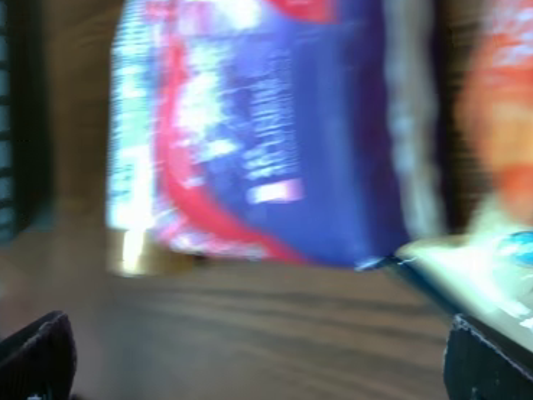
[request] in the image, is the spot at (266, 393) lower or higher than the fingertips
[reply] Lower
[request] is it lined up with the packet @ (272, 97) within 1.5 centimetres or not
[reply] No
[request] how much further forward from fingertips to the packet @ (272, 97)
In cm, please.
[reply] 6.9
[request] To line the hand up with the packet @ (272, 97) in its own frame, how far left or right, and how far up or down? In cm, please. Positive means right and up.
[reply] 0.4, 3.0
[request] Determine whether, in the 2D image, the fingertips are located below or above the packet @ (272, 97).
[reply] Below
